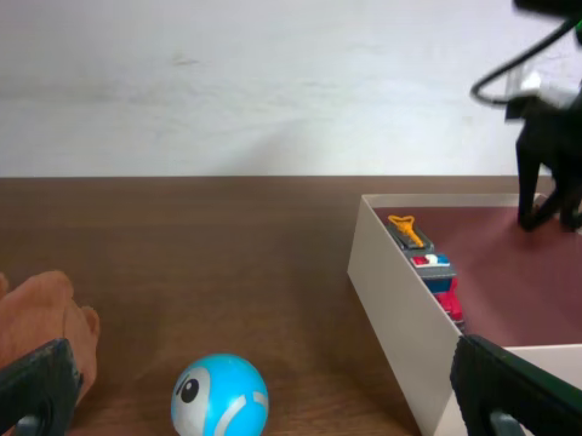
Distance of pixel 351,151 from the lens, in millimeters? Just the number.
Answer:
634
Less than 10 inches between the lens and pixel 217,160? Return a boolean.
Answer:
false
